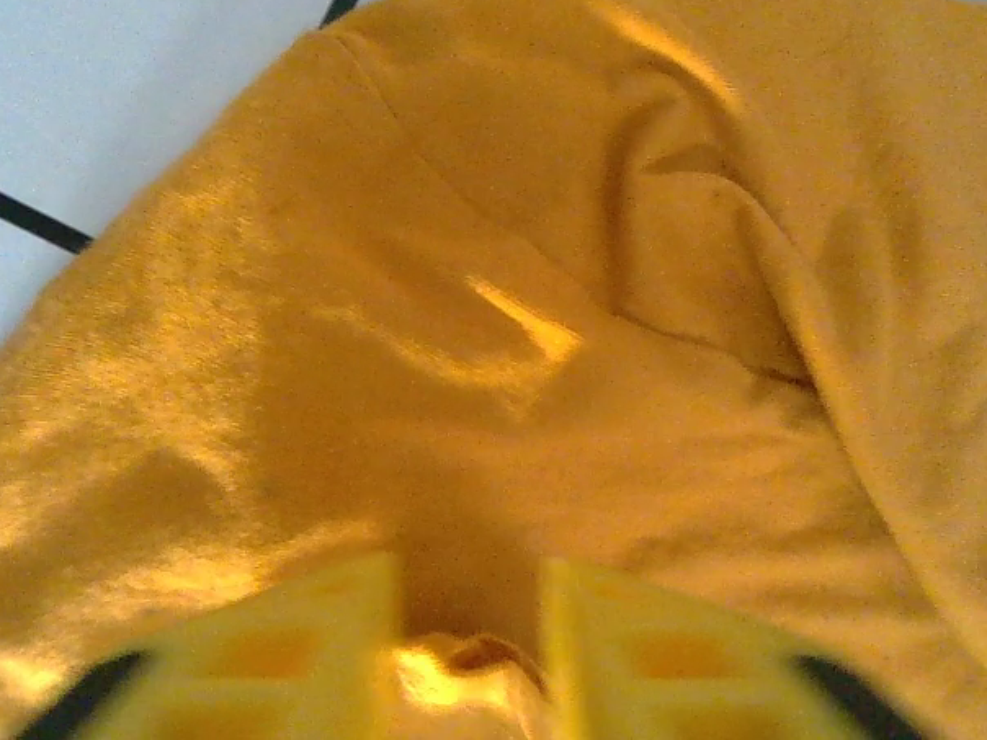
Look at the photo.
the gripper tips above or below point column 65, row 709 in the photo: above
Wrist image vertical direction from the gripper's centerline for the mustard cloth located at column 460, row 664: down
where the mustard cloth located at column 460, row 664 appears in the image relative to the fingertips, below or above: below
